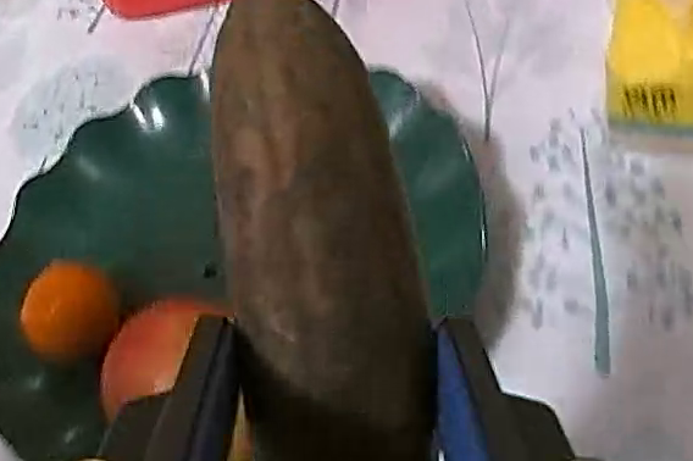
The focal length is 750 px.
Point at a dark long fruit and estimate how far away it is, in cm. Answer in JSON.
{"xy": [320, 251], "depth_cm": 11.1}
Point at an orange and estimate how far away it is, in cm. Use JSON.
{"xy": [70, 317], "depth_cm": 29.8}
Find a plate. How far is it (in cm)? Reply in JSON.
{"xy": [131, 190], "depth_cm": 38.2}
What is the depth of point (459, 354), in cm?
10.6
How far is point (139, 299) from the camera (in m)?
0.33
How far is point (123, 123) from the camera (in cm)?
39.7
